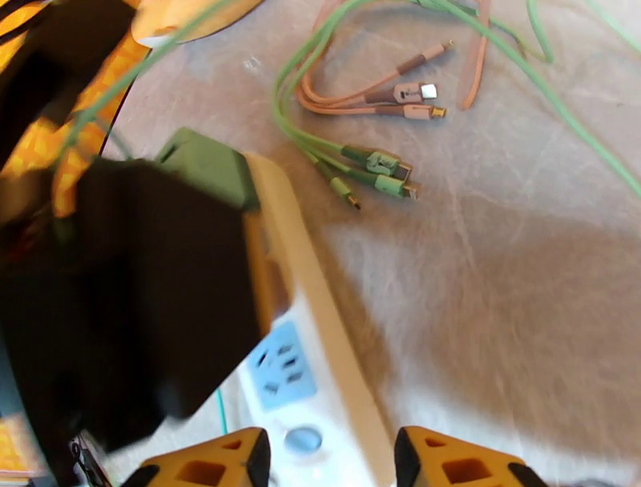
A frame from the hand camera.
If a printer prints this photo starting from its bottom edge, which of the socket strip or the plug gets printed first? The socket strip
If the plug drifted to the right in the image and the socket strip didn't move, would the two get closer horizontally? Yes
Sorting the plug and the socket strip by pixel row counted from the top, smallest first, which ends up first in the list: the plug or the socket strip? The plug
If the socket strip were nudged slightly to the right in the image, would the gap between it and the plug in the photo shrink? No
